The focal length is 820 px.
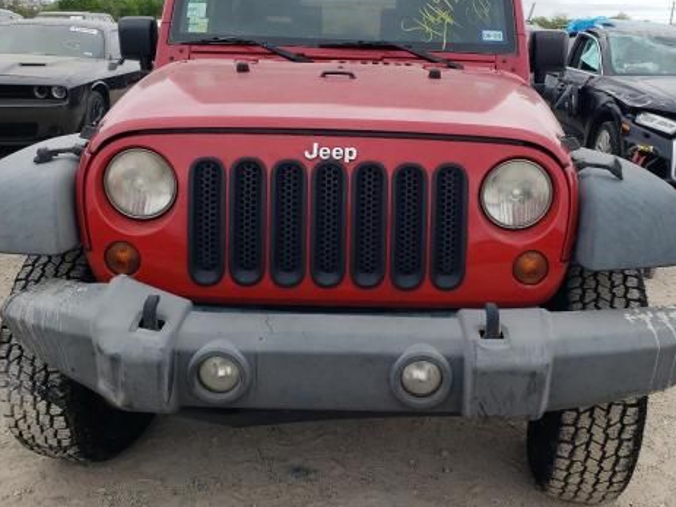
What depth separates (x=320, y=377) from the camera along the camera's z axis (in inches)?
81.2

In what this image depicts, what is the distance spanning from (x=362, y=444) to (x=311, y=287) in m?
1.07

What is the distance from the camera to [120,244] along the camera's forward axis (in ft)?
7.69

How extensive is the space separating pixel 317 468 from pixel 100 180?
1.32m

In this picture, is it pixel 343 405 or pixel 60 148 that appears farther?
pixel 60 148

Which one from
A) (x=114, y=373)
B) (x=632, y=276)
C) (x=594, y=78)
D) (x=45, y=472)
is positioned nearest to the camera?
(x=114, y=373)

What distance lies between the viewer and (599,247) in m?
2.25

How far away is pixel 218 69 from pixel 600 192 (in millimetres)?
1476

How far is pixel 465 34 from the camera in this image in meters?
3.58

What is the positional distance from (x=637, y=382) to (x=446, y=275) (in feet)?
1.89

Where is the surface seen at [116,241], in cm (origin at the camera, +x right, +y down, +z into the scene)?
(-63, -3, 234)

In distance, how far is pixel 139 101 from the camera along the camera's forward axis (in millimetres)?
2545

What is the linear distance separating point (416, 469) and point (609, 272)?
41.4 inches

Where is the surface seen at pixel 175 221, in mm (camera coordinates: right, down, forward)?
(-447, -89, 2283)

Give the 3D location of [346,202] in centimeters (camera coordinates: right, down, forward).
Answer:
(2, -14, 225)

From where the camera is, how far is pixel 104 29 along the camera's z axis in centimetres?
941

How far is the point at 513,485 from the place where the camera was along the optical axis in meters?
2.90

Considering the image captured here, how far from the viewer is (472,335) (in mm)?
2052

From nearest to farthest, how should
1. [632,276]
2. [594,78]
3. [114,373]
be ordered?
[114,373]
[632,276]
[594,78]

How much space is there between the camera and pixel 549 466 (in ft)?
8.67

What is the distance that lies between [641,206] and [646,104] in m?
5.51

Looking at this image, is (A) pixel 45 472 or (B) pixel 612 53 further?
(B) pixel 612 53

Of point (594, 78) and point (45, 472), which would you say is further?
point (594, 78)
